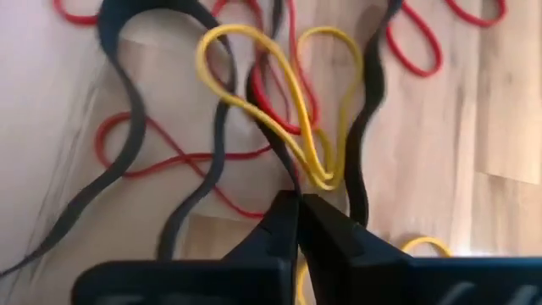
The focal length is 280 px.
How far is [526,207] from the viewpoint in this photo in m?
0.140

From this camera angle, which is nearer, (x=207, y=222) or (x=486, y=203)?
(x=207, y=222)

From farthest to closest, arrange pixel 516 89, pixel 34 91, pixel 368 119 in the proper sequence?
pixel 516 89 > pixel 368 119 > pixel 34 91

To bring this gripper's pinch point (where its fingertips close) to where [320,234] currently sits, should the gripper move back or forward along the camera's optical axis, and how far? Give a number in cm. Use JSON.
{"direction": "back", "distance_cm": 3.4}

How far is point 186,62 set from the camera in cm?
11.2

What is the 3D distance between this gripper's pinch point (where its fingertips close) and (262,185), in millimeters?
17

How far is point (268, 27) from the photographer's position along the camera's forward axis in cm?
12.3

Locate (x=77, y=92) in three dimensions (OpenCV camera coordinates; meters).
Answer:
(-0.075, -0.023, 0.102)

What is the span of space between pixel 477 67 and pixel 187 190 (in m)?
0.160

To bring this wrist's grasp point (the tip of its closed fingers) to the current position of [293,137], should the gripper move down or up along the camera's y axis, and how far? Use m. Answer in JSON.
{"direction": "up", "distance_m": 0.025}

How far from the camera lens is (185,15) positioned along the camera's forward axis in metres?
0.115

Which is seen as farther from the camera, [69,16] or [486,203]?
[486,203]

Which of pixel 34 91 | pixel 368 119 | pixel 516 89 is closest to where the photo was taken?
pixel 34 91

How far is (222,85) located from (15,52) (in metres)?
0.075

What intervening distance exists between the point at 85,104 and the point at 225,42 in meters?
0.059

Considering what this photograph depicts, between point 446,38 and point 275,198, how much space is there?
12.7 centimetres

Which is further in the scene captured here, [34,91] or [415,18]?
[415,18]

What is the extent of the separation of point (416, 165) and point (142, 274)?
0.126m

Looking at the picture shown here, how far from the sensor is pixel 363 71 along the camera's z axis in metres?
0.130

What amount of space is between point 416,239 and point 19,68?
0.173 m

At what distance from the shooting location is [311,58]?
0.125 metres

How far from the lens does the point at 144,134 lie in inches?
4.09

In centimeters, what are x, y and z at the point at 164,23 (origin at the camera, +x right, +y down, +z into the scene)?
(-4.6, -5.4, 11.3)

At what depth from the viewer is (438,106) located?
137 mm

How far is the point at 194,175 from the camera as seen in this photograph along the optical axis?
0.349ft

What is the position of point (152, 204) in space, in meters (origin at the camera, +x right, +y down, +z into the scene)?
(-0.046, 0.019, 0.102)

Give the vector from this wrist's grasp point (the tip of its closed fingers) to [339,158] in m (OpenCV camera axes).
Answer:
(0.017, -0.016, 0.011)
